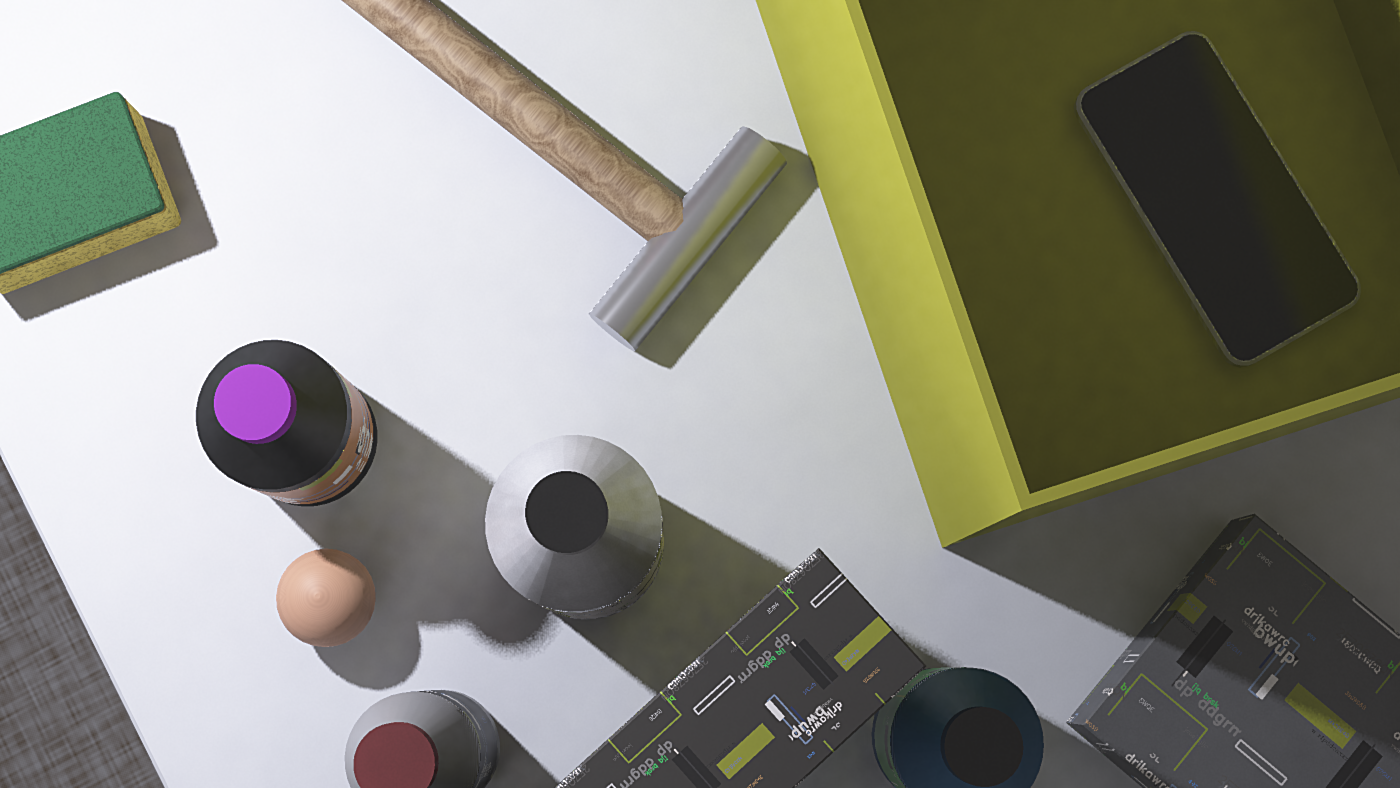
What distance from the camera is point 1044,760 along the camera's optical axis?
931 mm

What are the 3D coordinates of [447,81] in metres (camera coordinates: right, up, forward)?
(-0.115, 0.142, 0.953)

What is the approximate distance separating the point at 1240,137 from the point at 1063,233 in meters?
0.09

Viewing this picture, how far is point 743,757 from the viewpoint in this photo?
0.74m

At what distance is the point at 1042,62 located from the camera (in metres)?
0.97

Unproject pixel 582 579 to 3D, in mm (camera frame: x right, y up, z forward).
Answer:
(-45, -70, 796)

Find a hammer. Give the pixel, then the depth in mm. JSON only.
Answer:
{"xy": [594, 165], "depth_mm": 939}

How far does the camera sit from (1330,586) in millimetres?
903

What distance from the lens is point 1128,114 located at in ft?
3.15

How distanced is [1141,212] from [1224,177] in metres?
0.04

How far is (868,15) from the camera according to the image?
3.190ft

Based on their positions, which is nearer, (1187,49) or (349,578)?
(349,578)

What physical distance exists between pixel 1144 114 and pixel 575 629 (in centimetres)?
34.9

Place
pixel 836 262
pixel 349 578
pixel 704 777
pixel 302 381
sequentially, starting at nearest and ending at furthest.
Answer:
pixel 704 777, pixel 302 381, pixel 349 578, pixel 836 262

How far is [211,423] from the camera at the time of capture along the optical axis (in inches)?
33.32

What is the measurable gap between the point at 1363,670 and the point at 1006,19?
1.093 feet

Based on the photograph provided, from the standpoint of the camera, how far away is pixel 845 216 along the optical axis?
0.91 metres

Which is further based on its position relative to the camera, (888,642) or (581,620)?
(581,620)

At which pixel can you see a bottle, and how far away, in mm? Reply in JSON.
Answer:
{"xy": [423, 743], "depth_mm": 773}
